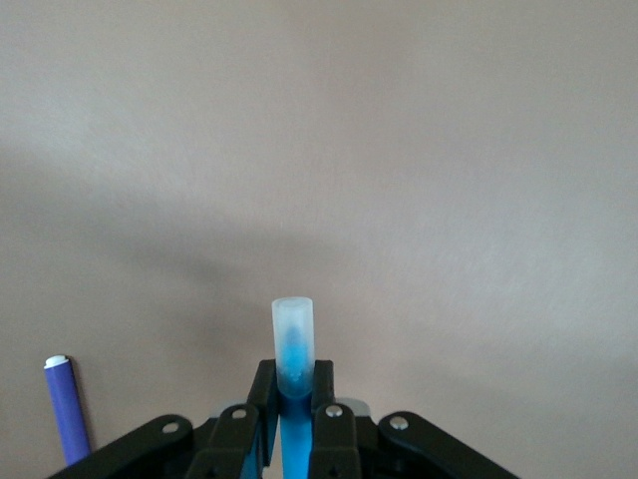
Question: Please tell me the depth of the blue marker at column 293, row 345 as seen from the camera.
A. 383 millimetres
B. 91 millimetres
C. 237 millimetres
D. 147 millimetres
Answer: D

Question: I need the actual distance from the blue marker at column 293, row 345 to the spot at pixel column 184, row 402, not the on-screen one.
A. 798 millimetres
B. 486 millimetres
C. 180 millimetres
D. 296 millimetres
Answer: C

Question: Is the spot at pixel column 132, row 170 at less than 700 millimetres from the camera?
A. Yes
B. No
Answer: A

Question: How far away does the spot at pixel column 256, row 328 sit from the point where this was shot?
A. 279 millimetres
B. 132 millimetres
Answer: A

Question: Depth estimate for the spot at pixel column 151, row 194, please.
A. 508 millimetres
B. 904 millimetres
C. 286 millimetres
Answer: C

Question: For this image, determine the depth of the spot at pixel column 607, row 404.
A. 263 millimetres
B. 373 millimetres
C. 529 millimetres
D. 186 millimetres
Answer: A

